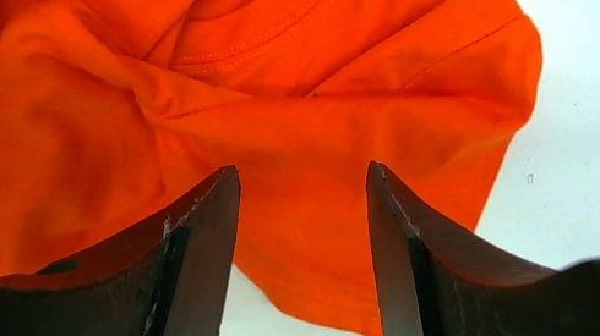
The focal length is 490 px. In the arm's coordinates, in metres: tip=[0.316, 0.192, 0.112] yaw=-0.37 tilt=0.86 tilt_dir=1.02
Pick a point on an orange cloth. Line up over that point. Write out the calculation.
Orange cloth: at (158, 12)
Spot straight below the gripper: (277, 154)
Offset right in the picture ≈ -0.048 m
Offset up in the picture ≈ 0.060 m
Picture right, in the arm's axes = (cos(yaw), sin(yaw)) = (cos(-0.37), sin(-0.37)) = (0.932, -0.362)
Picture up, in the arm's axes = (-sin(yaw), cos(yaw)) = (0.362, 0.932)
Move = offset right × picture right + offset up × picture up = -0.048 × (0.932, -0.362) + 0.060 × (0.362, 0.932) = (-0.023, 0.073) m
Target = tip + move = (0.316, 0.192) + (-0.023, 0.073) = (0.293, 0.265) m
Distance to move = √((-0.023)² + 0.073²) = 0.077 m
Lined up already (within 0.02 m)? 0.077 ≥ 0.02, so no
